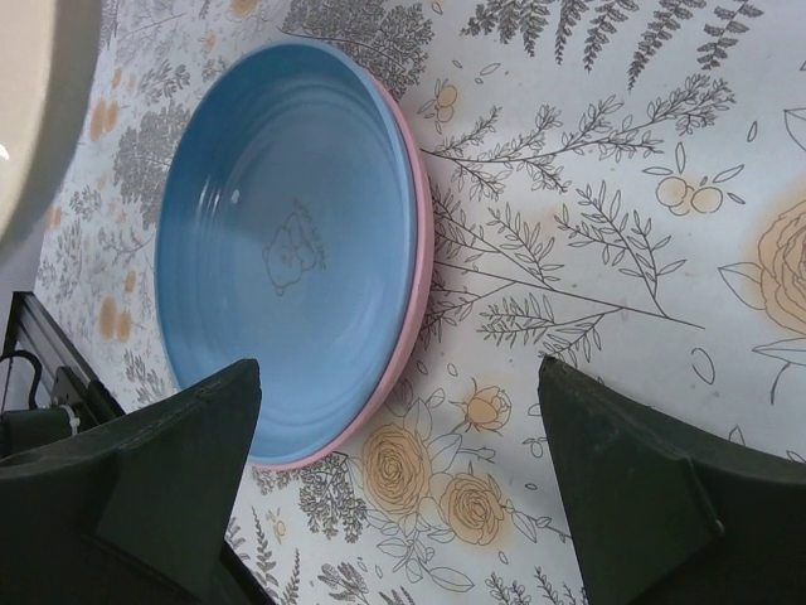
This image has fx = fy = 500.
**Question:** fingertips to the blue plate at (286,233) under 13 in?
**Answer:** Yes

**Question:** In the direction the gripper is pointing, how far off is the pink plate at (423,264)? Answer in inches. No need to be exact. Just the number.
**Answer:** 2

